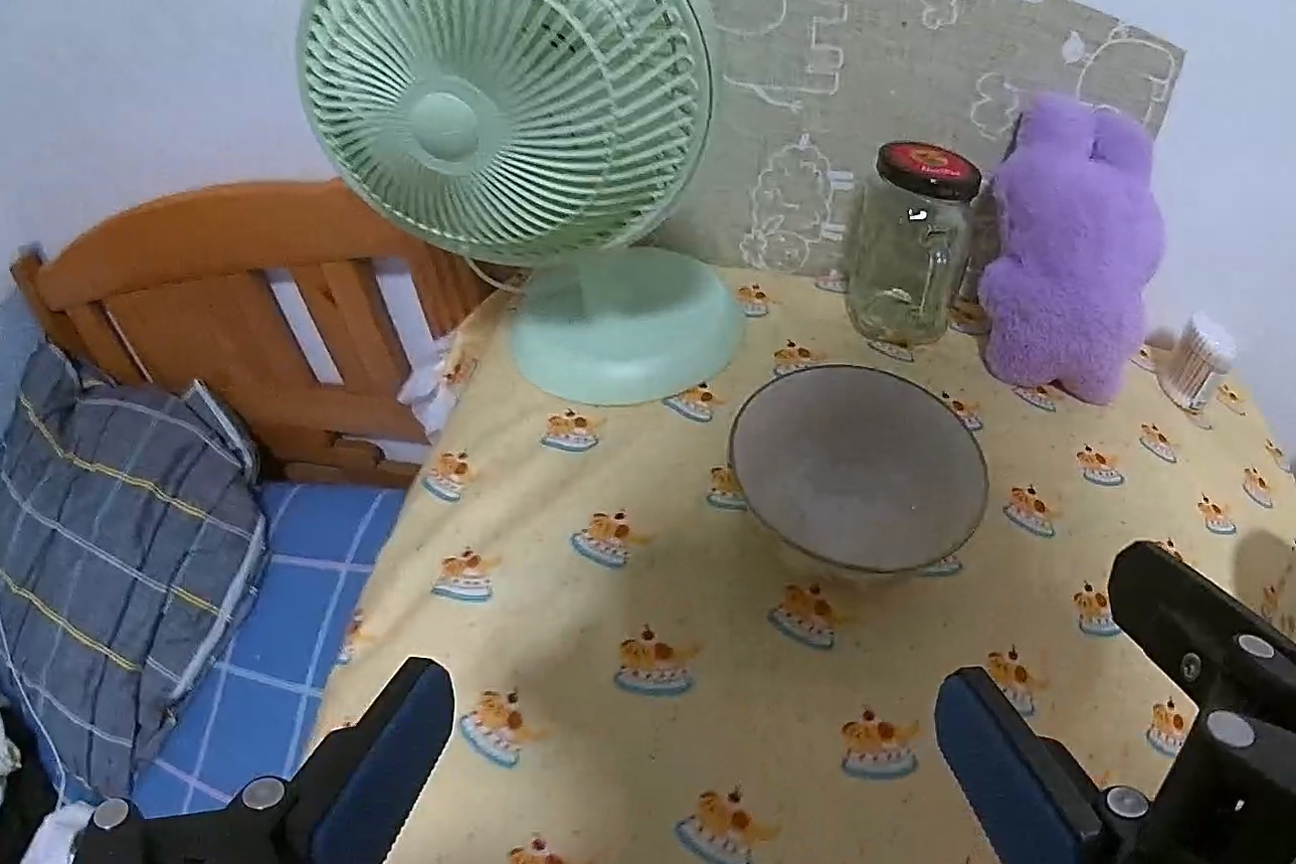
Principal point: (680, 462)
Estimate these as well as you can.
Hey, could you tell me where the purple plush sits relative to the gripper camera? Give me x, y, z in millimetres, with the axes defined as x right, y down, z forward.
=> (260, -155, 342)
What translation vector, in millimetres, points from the camera to the green desk fan? Axes: x right, y down, z forward.
=> (-74, -158, 201)
